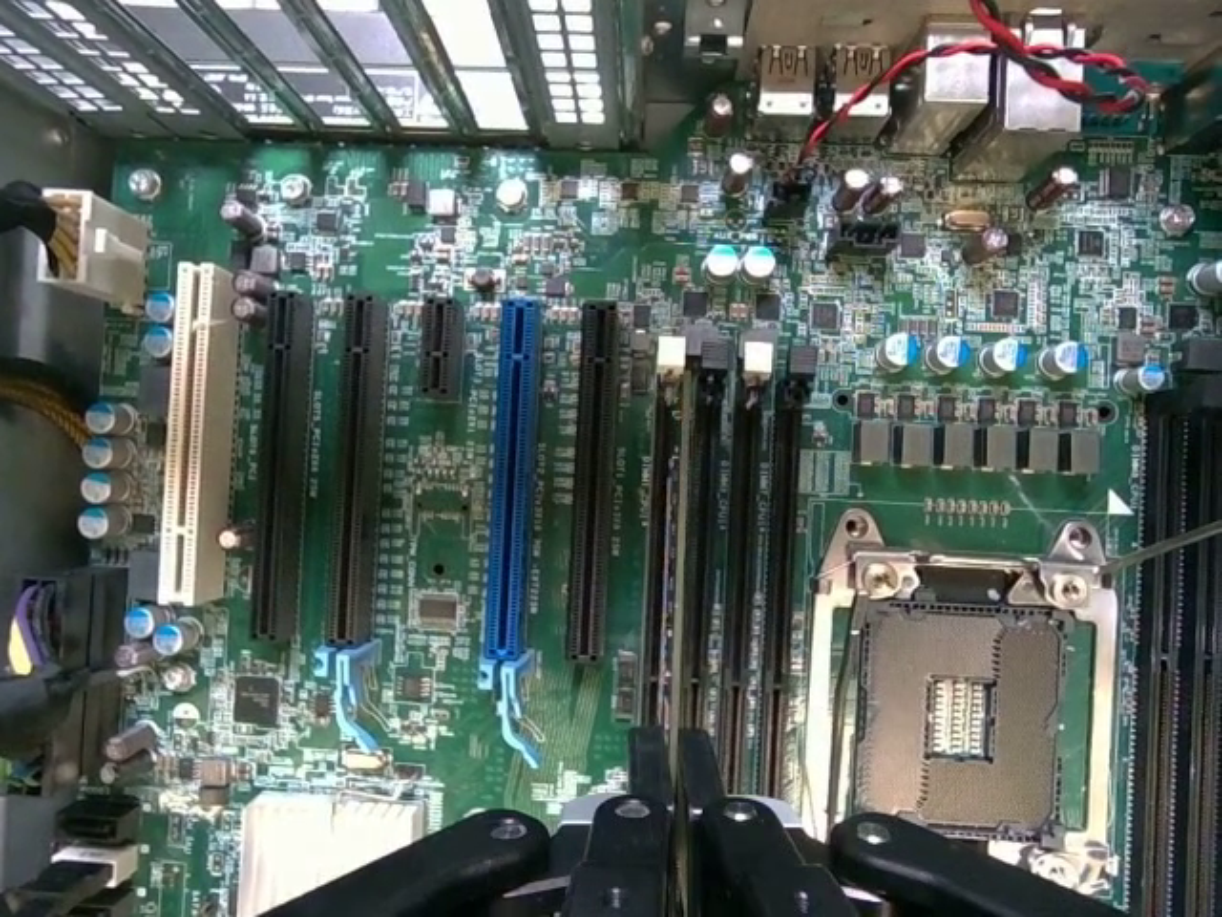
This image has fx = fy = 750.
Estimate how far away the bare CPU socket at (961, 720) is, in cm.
18.7
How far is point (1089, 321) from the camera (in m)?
0.19
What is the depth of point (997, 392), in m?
0.19
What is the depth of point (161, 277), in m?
0.20
